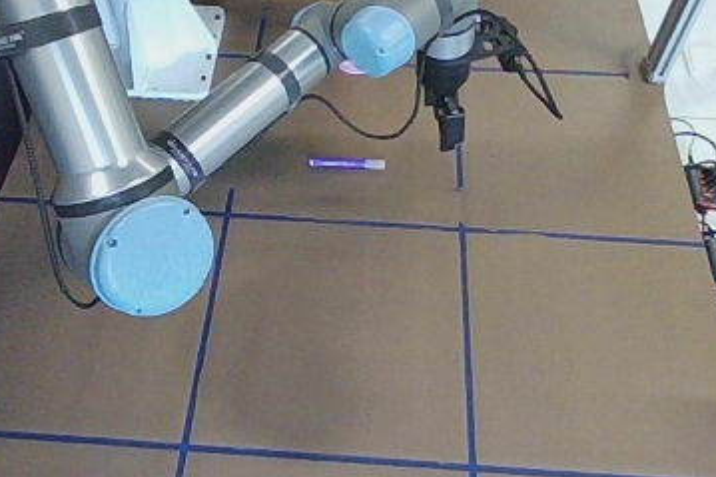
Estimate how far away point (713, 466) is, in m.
1.008
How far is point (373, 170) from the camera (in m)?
1.304
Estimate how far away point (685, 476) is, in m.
1.002
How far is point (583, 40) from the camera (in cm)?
151.5
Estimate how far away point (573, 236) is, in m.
1.230
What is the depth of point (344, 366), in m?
1.091
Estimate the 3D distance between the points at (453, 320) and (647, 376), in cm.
29.1
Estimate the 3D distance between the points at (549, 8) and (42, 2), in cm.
124.1
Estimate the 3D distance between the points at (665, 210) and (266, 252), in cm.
68.5
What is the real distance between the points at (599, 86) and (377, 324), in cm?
69.5
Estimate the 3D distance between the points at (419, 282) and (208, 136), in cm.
47.5
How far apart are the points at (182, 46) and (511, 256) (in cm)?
75.8
